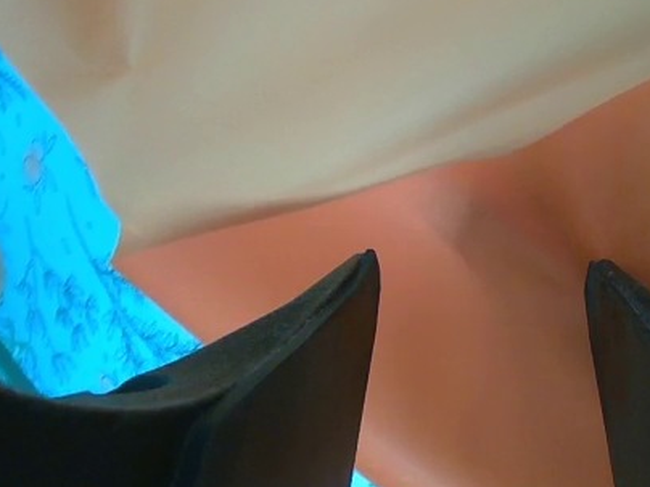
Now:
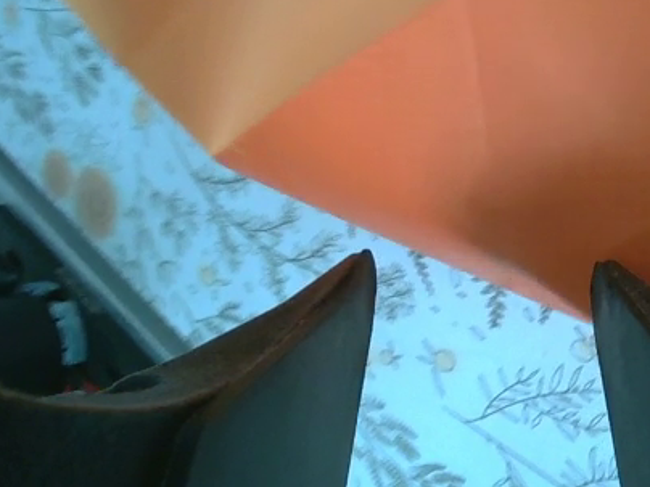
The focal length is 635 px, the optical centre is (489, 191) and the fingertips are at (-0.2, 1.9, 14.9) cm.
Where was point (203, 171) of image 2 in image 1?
[105, 264]
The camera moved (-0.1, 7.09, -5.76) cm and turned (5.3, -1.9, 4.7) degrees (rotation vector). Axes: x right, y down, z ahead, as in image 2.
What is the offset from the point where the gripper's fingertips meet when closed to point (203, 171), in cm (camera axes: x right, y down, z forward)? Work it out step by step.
Same point in image 1: (105, 264)
Lens distortion: small
Without the rotation = (105, 264) rotated by (-5.3, 1.9, -4.7) degrees = (137, 353)
Disparity in y = 353 - 171 = 182 px
Pixels from centre = 353 - 191 = 162 px
Depth = (focal length · move down - pixels from centre · move ahead) / disparity = (635 · 7.09 - 162 · (-5.76)) / 182 = (4502.15 - (-933.12)) / 182 = 5435.27 / 182 = 29.9 cm
Right of the camera = (x - centre x) · depth / focal length = (203 - 489) · 29.9 / 635 = -13.5 cm
Down from the camera = (y - centre y) · depth / focal length = (171 - 191) · 29.9 / 635 = -0.9 cm
Offset = (right, down, depth) - fingertips = (-13.5, -0.9, 29.9) - (-0.2, 1.9, 14.9) = (-13.3, -2.8, 15.0) cm
If I closed now, would that point be between the fingertips? no
